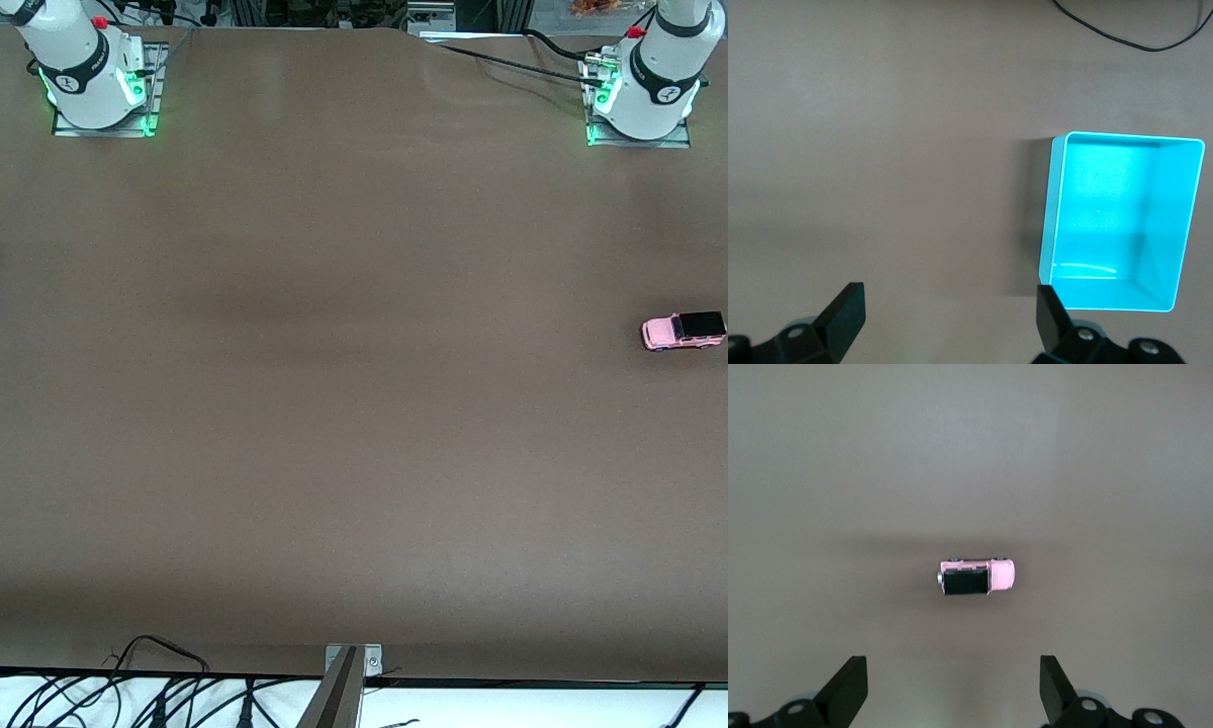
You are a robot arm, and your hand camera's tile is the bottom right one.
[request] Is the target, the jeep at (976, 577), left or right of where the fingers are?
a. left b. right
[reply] b.
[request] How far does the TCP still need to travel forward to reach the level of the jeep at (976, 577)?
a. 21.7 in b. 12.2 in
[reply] b.
